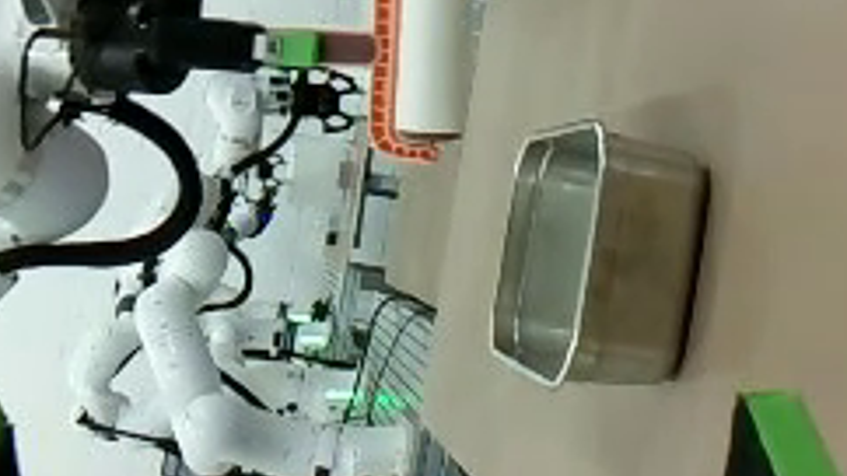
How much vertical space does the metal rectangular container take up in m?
It's 0.059 m tall.
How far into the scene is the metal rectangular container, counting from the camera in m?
I'd estimate 0.552 m.
